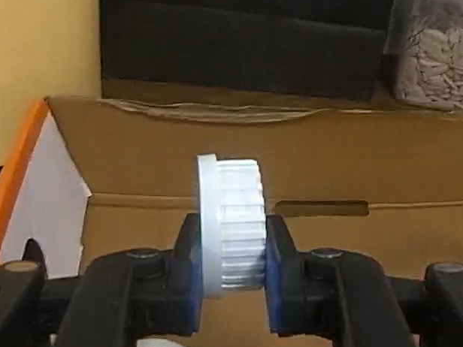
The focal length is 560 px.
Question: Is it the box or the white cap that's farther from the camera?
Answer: the box

